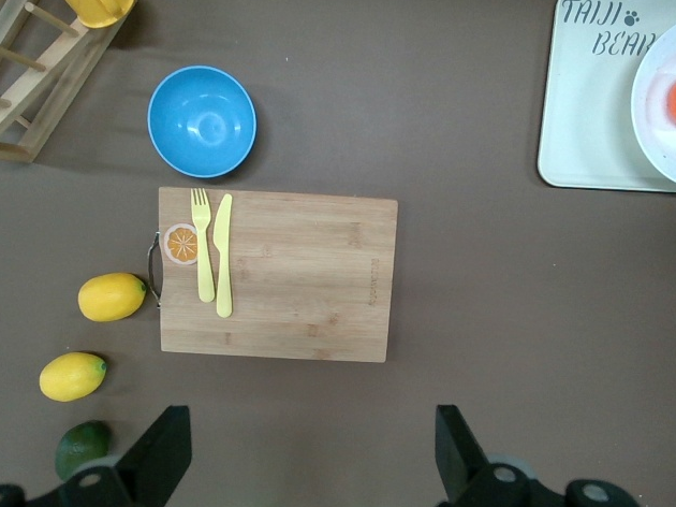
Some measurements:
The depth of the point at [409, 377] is 62.7 cm.
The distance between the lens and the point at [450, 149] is 58.1 cm.
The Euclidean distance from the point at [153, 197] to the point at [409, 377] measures 45.5 cm.
